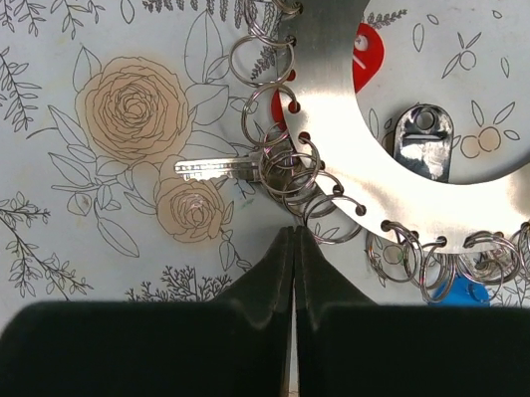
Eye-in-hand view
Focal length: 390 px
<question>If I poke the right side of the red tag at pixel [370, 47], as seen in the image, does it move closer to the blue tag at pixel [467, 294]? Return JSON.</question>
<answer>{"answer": "no"}</answer>
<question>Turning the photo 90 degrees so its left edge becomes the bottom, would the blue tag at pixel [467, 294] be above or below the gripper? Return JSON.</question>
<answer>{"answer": "above"}</answer>
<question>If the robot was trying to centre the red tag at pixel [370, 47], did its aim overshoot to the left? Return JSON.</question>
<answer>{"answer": "yes"}</answer>
